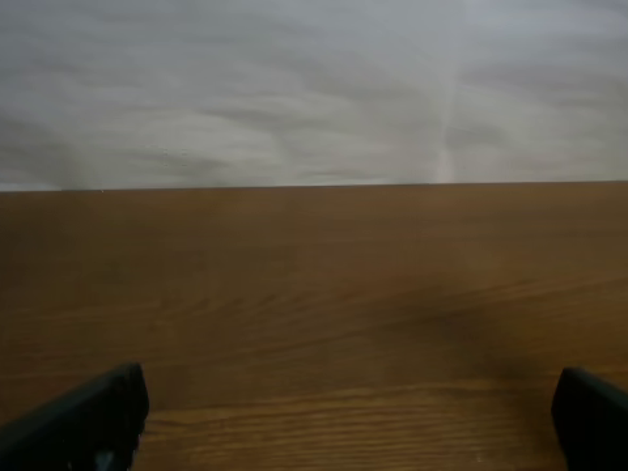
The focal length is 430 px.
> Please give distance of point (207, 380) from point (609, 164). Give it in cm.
71.5
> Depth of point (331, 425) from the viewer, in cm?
28.8
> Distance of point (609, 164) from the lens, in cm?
67.8
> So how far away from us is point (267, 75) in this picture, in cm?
56.9
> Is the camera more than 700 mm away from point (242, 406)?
no
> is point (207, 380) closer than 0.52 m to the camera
yes
